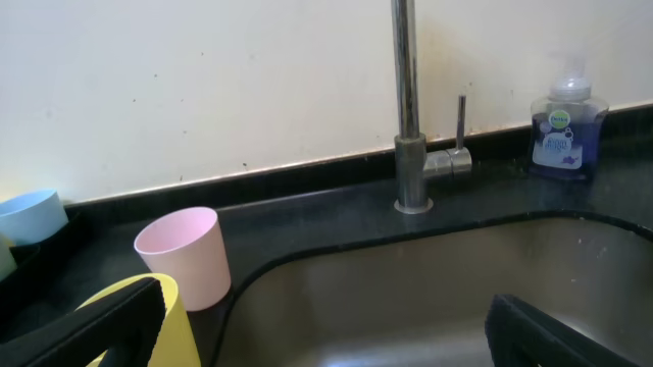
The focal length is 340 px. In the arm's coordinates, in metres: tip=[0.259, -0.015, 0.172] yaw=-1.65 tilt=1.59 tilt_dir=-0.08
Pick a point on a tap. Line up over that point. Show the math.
Tap: at (407, 102)
Where the gripper would land: below the picture
Gap right in the picture ≈ 0.085 m
Gap up in the picture ≈ 0.320 m
Picture right, in the arm's axes = (cos(yaw), sin(yaw)) = (cos(-1.65), sin(-1.65)) = (-0.079, -0.997)
Picture up, in the arm's axes = (-sin(yaw), cos(yaw)) = (0.997, -0.079)
Move = gap right × picture right + gap up × picture up = 0.085 × (-0.079, -0.997) + 0.320 × (0.997, -0.079) = (0.312, -0.110) m
Goal = tip + move = (0.259, -0.015) + (0.312, -0.110) = (0.571, -0.125) m
Distance to move = √(0.312² + (-0.110)²) = 0.331 m
Lined up to begin with (within 0.02 m)? 0.331 ≥ 0.02, so no
